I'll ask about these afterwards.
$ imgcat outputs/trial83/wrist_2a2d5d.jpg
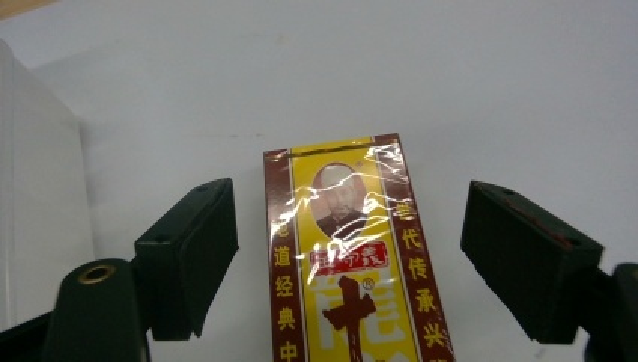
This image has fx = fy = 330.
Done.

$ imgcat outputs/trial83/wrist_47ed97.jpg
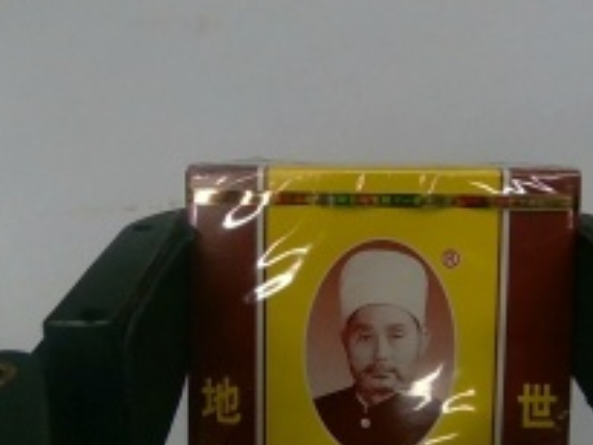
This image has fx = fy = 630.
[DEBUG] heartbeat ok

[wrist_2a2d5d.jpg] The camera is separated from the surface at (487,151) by 16.1 centimetres.
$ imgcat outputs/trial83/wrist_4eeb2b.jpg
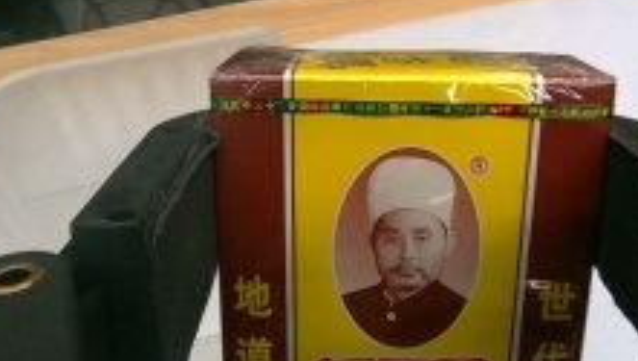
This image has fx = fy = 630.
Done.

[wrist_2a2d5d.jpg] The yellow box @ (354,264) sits 11.9 centimetres from the camera.
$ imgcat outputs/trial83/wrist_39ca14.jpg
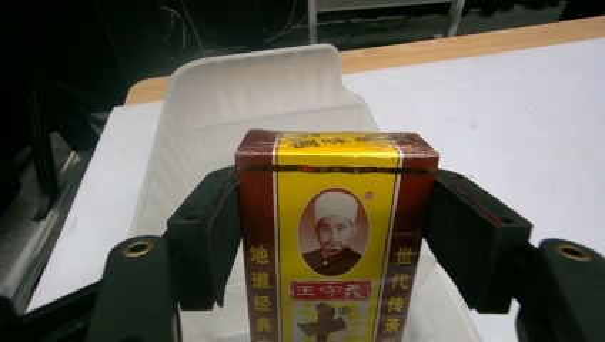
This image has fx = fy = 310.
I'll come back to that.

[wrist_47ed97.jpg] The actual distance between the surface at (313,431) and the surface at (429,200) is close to 3.6 centimetres.
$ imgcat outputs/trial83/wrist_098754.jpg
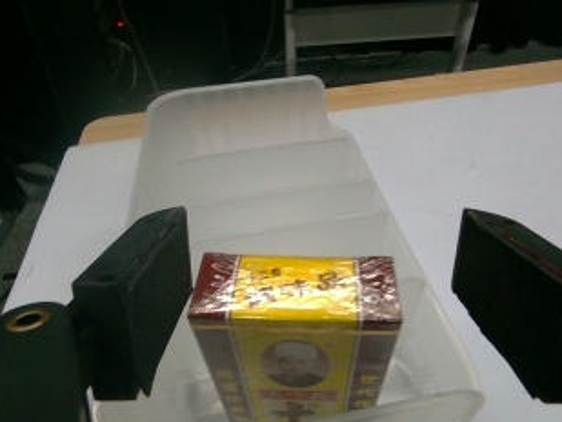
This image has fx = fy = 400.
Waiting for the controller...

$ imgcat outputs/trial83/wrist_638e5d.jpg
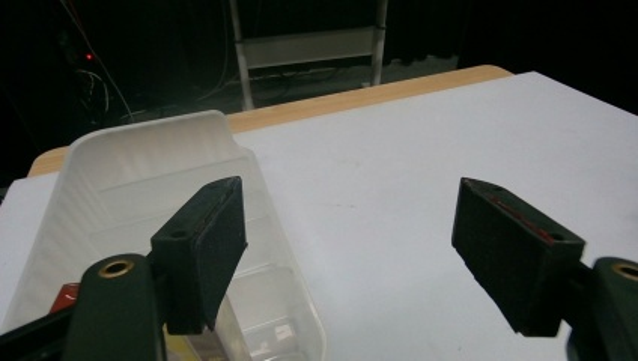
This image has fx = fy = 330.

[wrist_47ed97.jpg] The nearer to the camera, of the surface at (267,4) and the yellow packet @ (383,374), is the yellow packet @ (383,374).
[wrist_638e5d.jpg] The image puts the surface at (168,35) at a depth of 134.7 centimetres.
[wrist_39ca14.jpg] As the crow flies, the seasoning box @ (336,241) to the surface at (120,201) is 24.1 centimetres.
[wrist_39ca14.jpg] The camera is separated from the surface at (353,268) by 9.4 centimetres.
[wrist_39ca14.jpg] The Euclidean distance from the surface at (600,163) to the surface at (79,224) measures 43.9 centimetres.
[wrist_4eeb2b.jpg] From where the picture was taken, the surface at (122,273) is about 6.8 centimetres away.
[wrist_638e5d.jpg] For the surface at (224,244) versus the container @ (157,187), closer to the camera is the surface at (224,244).
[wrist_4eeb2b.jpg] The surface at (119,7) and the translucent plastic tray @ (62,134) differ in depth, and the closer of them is the translucent plastic tray @ (62,134).
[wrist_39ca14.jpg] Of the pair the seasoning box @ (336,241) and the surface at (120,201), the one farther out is the surface at (120,201).
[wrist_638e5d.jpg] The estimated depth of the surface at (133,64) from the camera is 146.3 centimetres.
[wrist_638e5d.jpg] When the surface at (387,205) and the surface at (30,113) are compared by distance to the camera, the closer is the surface at (387,205).
